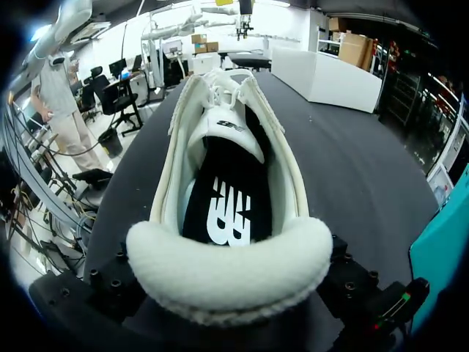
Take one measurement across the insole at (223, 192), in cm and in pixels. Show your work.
Actual size: about 5.9 cm
Edge pixels: (194, 185), (270, 205)
Size in pixels = sqrt((270 - 194)^2 + (205 - 185)^2) = 79 px
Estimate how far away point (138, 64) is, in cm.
128.7
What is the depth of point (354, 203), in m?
0.146
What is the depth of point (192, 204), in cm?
10.5
